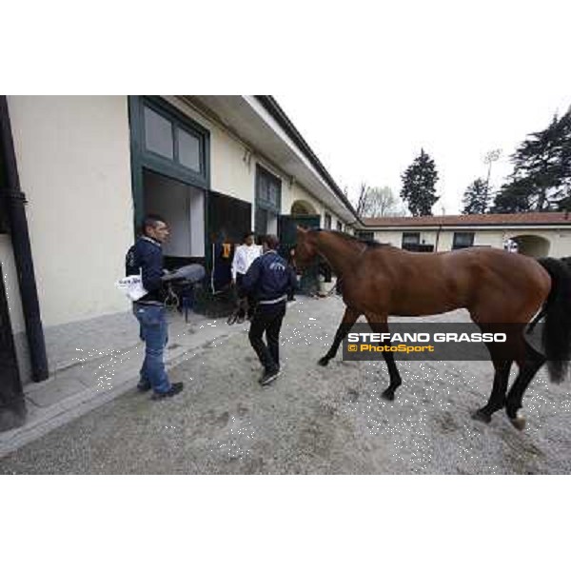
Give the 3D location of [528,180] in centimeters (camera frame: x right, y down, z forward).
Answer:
(2544, -1100, 2752)

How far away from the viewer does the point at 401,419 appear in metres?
2.26

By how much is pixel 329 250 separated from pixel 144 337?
6.56 ft

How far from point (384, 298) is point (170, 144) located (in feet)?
11.6

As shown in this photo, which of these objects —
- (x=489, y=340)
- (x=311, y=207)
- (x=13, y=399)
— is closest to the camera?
(x=13, y=399)

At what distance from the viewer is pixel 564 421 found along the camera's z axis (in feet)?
7.72

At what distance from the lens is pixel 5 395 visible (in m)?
1.89

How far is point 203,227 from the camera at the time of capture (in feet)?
14.8

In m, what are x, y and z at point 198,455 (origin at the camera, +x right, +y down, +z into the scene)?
(-0.59, 1.15, 1.77)

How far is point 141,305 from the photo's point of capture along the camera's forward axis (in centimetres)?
215

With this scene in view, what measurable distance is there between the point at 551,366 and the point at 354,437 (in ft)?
6.52

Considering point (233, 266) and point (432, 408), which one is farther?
point (233, 266)

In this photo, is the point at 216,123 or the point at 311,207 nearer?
the point at 216,123

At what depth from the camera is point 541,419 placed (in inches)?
93.4

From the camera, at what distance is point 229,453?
181cm

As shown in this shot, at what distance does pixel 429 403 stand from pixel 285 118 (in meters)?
4.68

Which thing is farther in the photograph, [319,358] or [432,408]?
[319,358]

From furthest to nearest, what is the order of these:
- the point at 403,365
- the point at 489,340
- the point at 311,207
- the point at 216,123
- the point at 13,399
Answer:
the point at 311,207
the point at 216,123
the point at 403,365
the point at 489,340
the point at 13,399

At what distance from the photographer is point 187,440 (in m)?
1.90

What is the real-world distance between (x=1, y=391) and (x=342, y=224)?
55.7 feet

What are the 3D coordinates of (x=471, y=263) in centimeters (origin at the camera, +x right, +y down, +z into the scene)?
(174, -21, 246)

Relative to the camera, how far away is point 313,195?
33.5 feet

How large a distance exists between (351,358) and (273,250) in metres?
1.79
